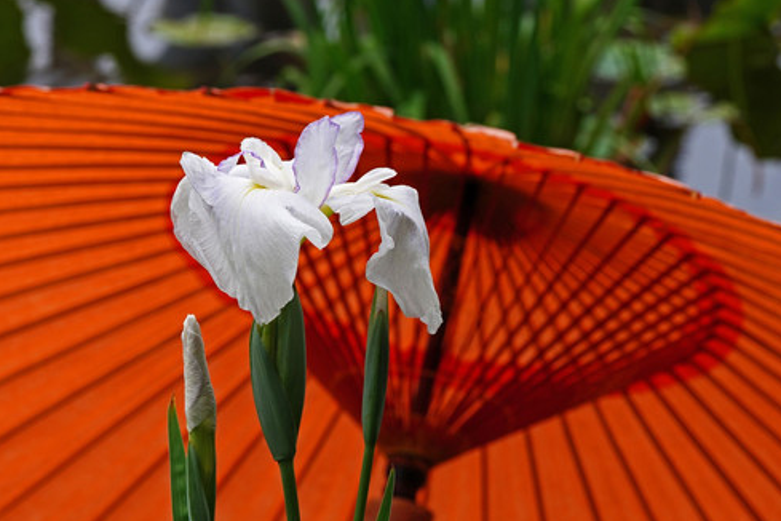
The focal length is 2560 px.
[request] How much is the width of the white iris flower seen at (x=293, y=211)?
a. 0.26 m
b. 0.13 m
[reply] b
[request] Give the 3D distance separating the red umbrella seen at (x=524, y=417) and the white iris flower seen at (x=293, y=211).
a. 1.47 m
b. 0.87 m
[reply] b
